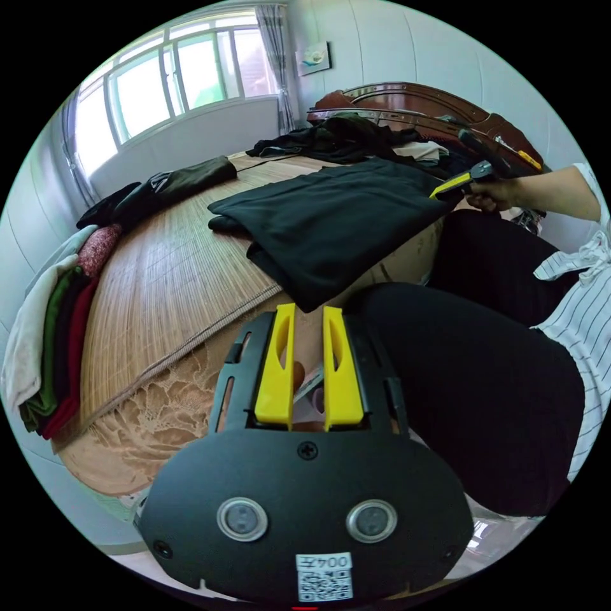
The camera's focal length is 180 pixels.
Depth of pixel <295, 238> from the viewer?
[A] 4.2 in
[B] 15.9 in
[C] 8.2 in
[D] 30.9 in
C
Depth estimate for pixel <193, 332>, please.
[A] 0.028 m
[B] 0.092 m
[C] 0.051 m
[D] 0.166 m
D
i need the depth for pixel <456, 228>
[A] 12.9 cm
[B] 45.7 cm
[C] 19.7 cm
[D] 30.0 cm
D
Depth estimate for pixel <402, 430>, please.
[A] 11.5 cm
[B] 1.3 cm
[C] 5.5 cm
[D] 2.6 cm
C
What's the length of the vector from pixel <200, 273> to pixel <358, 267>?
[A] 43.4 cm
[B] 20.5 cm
B
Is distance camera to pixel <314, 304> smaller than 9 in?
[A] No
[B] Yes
B
